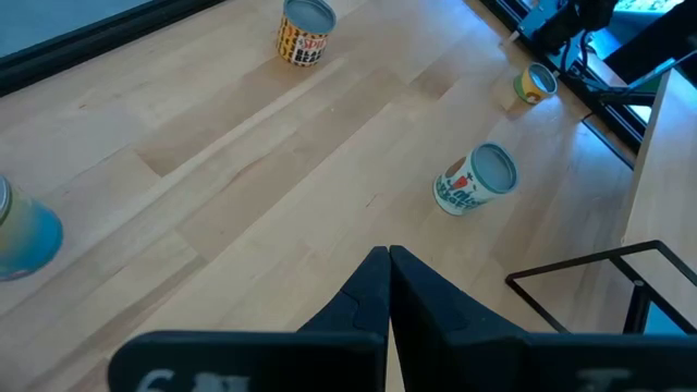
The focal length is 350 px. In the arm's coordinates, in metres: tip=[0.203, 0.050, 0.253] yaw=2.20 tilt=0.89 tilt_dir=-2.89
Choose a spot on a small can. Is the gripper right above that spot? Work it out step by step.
Small can: pixel (480, 178)
Going straight down, the gripper lands at: (245, 334)
Gap right in the image ≈ 0.223 m
Gap up in the image ≈ 0.167 m
Image right, in the arm's axes = (cos(yaw), sin(yaw)) = (cos(2.20), sin(2.20)) = (-0.589, 0.808)
Image up, in the arm's axes = (-sin(yaw), cos(yaw)) = (-0.808, -0.589)
Move = gap right × image right + gap up × image up = 0.223 × (-0.589, 0.808) + 0.167 × (-0.808, -0.589) = (-0.266, 0.082) m
Target = tip + move = (0.203, 0.050) + (-0.266, 0.082) = (-0.063, 0.132) m
Length of the move = √((-0.266)² + 0.082²) = 0.278 m
Lined up (within 0.02 m)? 0.278 ≥ 0.02, so no
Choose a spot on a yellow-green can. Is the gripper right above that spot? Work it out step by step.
Yellow-green can: pixel (308, 22)
Going straight down, the gripper lands at: (245, 334)
Gap right in the image ≈ 0.016 m
Gap up in the image ≈ 0.342 m
Image right, in the arm's axes = (cos(yaw), sin(yaw)) = (cos(2.20), sin(2.20)) = (-0.589, 0.808)
Image up, in the arm's axes = (-sin(yaw), cos(yaw)) = (-0.808, -0.589)
Move = gap right × image right + gap up × image up = 0.016 × (-0.589, 0.808) + 0.342 × (-0.808, -0.589) = (-0.286, -0.189) m
Target = tip + move = (0.203, 0.050) + (-0.286, -0.189) = (-0.083, -0.139) m
Length of the move = √((-0.286)² + (-0.189)²) = 0.343 m
Lined up (within 0.02 m)? 0.343 ≥ 0.02, so no
